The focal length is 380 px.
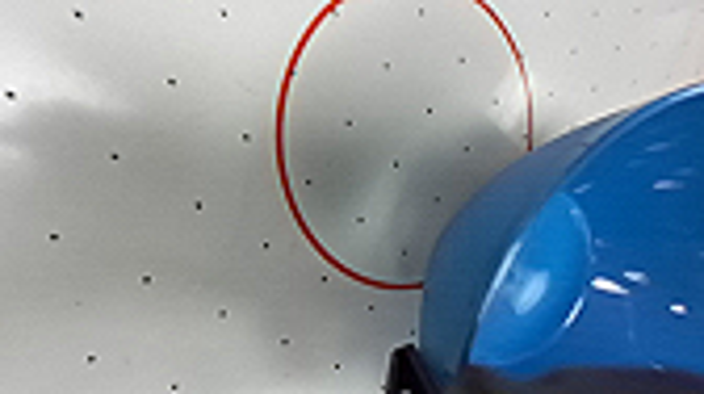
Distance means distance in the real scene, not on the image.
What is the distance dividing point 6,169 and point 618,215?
0.223 m

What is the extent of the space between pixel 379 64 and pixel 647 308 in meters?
0.167

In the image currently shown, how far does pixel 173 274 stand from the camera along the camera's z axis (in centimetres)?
11.4

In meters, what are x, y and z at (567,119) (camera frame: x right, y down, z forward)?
(0.105, -0.038, 0.185)

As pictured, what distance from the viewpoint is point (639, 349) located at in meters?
0.173

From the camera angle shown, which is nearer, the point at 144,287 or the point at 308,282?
the point at 144,287

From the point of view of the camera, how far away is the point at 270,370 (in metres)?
0.131

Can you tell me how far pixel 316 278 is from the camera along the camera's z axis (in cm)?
13.4

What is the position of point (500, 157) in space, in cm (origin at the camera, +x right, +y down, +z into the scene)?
(6.6, -1.8, 16.8)

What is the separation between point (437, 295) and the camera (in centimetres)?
11.9

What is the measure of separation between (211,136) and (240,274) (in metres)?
0.045

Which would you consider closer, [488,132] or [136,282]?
[136,282]

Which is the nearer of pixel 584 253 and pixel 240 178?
pixel 240 178

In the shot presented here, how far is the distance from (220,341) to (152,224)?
0.043 metres

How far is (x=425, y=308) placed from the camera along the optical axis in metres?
0.127

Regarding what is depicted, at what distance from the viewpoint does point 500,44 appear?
0.163m

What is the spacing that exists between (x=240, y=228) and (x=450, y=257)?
0.219 feet

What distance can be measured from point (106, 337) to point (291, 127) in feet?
0.267

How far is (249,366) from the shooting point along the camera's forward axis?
0.127 metres

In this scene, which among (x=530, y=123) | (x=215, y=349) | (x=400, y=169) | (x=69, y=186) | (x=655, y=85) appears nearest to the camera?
(x=69, y=186)

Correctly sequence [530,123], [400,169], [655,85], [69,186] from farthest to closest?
[655,85] > [530,123] > [400,169] > [69,186]

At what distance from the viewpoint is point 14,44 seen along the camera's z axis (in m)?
0.090

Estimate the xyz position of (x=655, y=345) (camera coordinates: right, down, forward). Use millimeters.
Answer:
(138, 68, 172)
